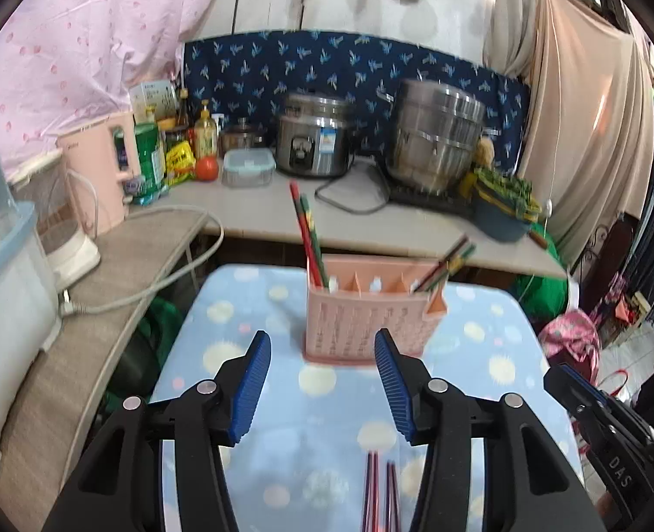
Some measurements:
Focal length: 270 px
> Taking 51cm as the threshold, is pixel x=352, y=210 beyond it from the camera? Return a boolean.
True
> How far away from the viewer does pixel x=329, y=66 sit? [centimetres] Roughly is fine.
About 78cm
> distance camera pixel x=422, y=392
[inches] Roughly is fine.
About 3in
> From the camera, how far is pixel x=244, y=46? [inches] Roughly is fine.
About 28in
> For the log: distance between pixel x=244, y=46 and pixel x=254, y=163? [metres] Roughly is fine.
About 0.56m
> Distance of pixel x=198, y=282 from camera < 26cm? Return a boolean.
False
